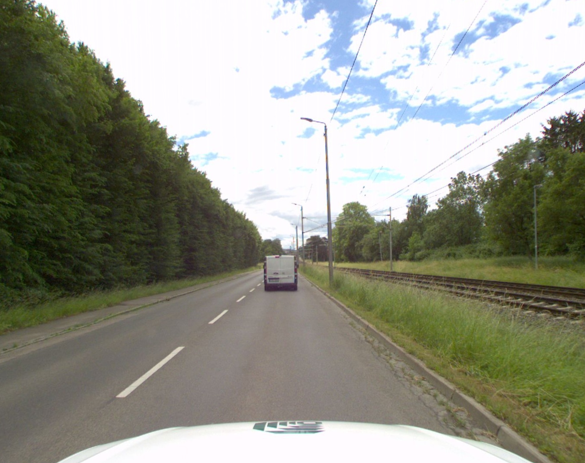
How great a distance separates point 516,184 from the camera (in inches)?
1478

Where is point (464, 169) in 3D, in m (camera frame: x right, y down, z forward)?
(27.95, -9.84, 70.68)

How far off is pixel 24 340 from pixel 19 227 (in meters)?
6.29

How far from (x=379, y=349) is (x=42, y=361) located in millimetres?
5666

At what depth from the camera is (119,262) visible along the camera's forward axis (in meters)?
24.0

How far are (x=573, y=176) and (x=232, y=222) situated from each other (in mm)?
54265

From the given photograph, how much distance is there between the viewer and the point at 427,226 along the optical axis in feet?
232

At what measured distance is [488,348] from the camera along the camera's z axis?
5.85m

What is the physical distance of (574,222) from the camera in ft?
102

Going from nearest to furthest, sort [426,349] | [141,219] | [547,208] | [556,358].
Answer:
[556,358], [426,349], [141,219], [547,208]

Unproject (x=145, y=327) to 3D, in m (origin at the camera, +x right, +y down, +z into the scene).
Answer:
(-3.63, 2.34, 10.18)

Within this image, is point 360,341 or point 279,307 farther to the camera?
point 279,307

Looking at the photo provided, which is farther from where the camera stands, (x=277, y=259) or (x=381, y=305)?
(x=277, y=259)

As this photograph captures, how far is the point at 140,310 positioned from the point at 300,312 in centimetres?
607

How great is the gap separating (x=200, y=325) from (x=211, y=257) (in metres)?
40.3

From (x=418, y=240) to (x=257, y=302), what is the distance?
218ft

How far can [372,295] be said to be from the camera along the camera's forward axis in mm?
13296

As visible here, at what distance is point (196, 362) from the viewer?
6.29 m

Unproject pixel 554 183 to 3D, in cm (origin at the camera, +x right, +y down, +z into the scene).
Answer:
(1910, -334, 3164)

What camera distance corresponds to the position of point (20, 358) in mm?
7247

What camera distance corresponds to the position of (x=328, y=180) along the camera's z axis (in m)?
23.3

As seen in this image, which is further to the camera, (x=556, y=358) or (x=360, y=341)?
(x=360, y=341)

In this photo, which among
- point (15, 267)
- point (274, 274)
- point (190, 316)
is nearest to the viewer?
point (190, 316)
